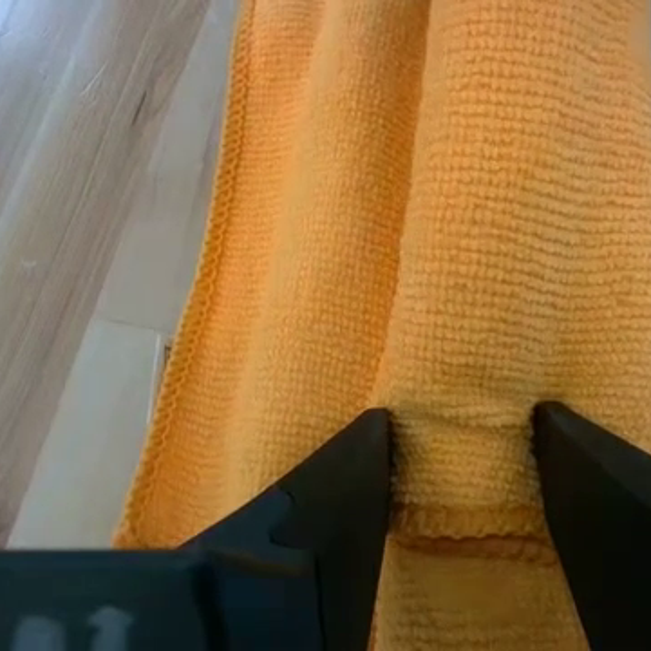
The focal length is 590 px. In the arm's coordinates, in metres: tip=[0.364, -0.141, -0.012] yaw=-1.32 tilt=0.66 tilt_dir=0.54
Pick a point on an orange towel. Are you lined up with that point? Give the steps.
Orange towel: at (438, 281)
Where the gripper would land, going straight down: (459, 433)
Error right in the image ~ -0.001 m
Error up in the image ~ 0.024 m
Image right, in the arm's axes = (cos(yaw), sin(yaw)) = (cos(-1.32), sin(-1.32)) = (0.248, -0.969)
Image up, in the arm's axes = (-sin(yaw), cos(yaw)) = (0.969, 0.248)
Move = error right * image right + error up * image up = -0.001 * (0.248, -0.969) + 0.024 * (0.969, 0.248) = (0.023, 0.007) m
Goal = tip + move = (0.364, -0.141) + (0.023, 0.007) = (0.387, -0.134) m
Distance to move = sqrt(0.023**2 + 0.007**2) = 0.024 m
Lined up (within 0.02 m)? 0.024 >= 0.02, so no
